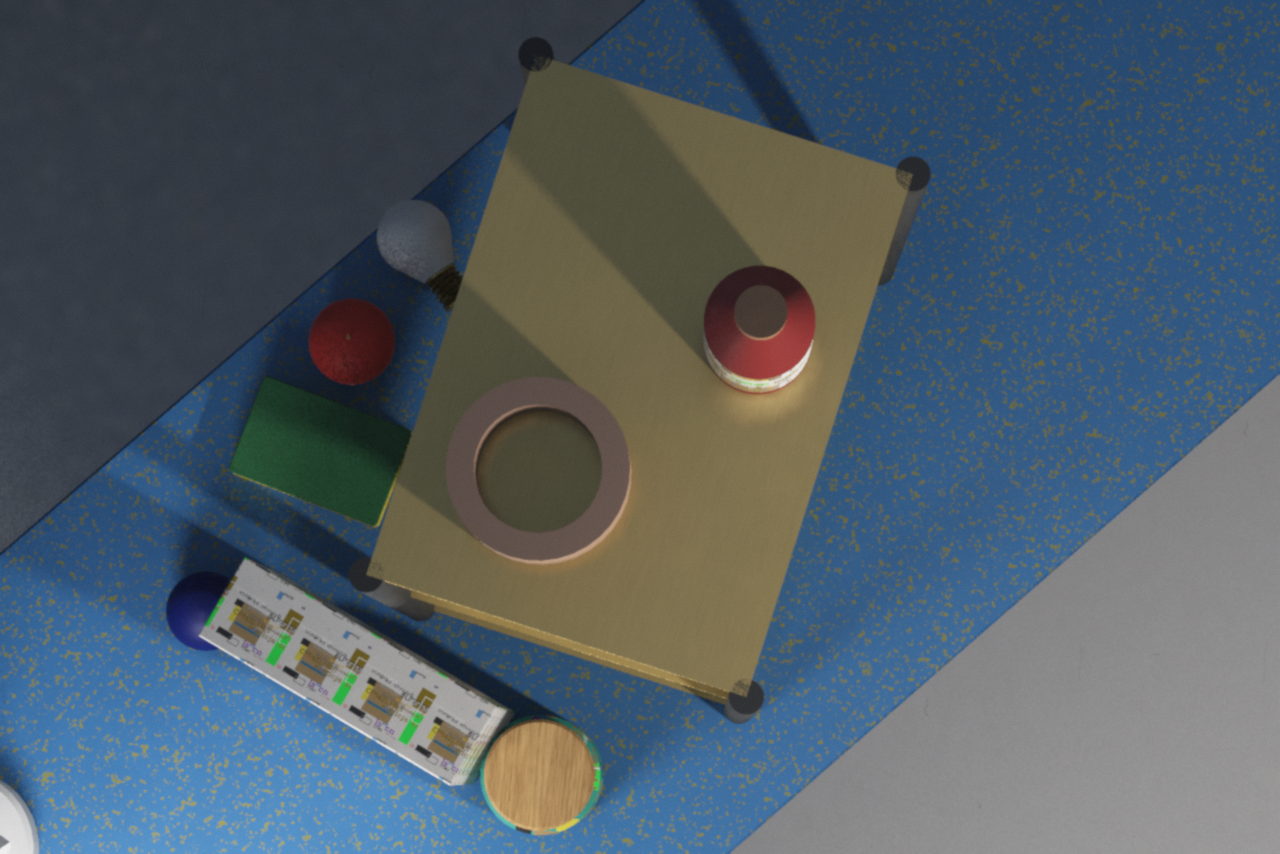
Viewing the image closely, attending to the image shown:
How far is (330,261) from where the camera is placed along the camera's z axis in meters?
4.041

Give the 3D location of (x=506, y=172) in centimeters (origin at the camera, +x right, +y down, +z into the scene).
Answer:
(-8.1, -15.4, 272.1)

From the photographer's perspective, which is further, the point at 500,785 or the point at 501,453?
the point at 500,785

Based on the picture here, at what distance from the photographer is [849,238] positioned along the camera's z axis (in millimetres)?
2715

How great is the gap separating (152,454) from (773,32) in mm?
542

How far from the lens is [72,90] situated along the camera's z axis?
4056mm

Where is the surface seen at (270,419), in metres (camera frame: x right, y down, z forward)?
(-0.264, -0.005, 3.215)

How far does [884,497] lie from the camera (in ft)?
10.601

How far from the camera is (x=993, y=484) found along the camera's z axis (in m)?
3.231

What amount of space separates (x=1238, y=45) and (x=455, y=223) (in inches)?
22.84

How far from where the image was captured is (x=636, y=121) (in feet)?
8.930

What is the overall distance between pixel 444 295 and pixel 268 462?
0.173 meters

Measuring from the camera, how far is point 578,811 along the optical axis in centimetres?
307.3

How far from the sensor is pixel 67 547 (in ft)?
10.618

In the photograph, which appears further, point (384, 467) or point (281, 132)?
point (281, 132)

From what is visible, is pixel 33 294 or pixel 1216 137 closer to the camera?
pixel 1216 137

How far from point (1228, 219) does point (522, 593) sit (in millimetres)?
775
